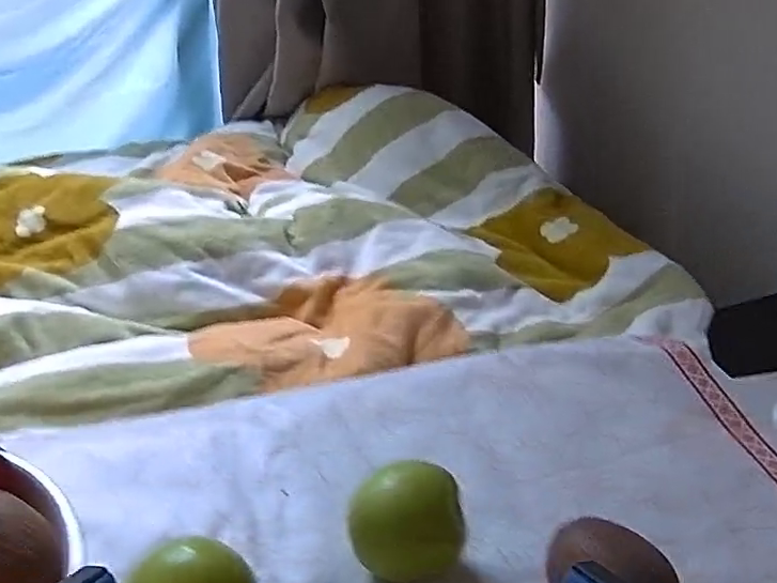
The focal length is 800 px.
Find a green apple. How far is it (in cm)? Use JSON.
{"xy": [402, 520], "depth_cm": 32.9}
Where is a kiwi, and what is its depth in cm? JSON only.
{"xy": [586, 539], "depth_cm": 32.5}
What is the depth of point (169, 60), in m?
1.464
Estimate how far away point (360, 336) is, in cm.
81.4
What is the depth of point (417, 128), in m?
1.161
